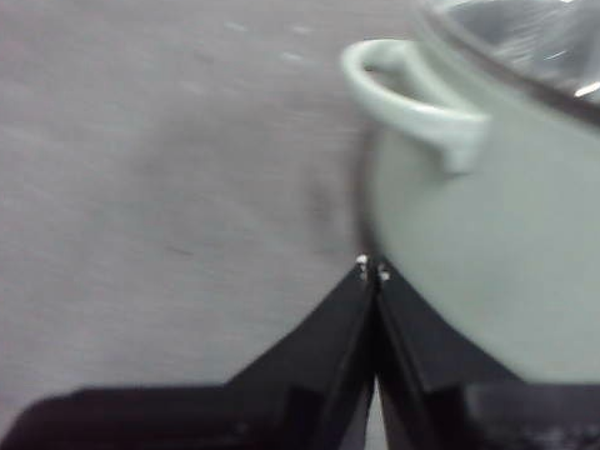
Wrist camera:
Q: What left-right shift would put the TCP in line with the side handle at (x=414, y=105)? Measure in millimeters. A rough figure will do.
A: 15 millimetres to the right
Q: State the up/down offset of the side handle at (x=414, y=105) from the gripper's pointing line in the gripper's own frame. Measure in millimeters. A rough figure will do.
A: 19 millimetres up
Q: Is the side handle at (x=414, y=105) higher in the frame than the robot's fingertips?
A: yes
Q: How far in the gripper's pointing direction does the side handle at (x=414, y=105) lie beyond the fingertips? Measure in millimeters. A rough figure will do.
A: around 84 millimetres
